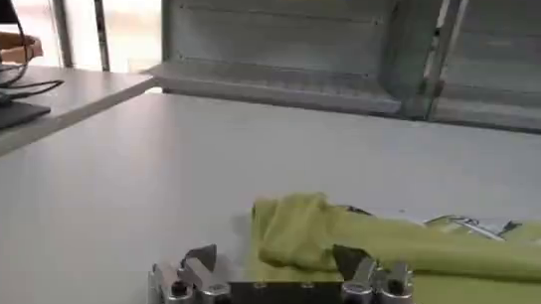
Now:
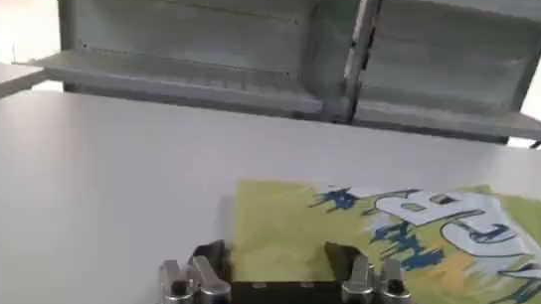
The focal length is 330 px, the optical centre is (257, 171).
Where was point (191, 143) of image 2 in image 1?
[272, 135]
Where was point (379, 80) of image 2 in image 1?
[468, 79]
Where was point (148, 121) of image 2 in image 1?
[237, 117]
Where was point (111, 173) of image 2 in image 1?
[211, 155]
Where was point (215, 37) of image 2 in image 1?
[295, 42]
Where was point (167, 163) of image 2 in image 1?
[253, 149]
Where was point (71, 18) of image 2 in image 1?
[171, 33]
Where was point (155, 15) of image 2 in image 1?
[242, 26]
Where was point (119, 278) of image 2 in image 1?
[220, 222]
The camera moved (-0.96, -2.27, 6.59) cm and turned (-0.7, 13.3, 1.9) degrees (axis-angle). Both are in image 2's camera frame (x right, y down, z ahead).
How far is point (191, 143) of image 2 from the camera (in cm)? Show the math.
Same point in image 1: (272, 135)
Lens distortion: small
With the camera's turn undone = (272, 135) rotated by (0.7, -13.3, -1.9) degrees = (193, 131)
Disparity in y = 131 - 143 = -12 px
Pixels from centre = 131 - 171 = -40 px
Depth = (focal length * move down - pixels from centre * move ahead) / disparity = (330 * (-2.27) - (-40) * 6.59) / (-12) = (-749.1 - (-263.6)) / (-12) = -485.5 / (-12) = 40.5 cm
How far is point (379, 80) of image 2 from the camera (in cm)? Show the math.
Same point in image 1: (468, 79)
Lens distortion: small
With the camera's turn undone = (468, 79) rotated by (0.7, -13.3, -1.9) degrees = (370, 80)
Disparity in x = 370 - 379 = -9 px, too small to triangulate
Depth: about 137.9 cm
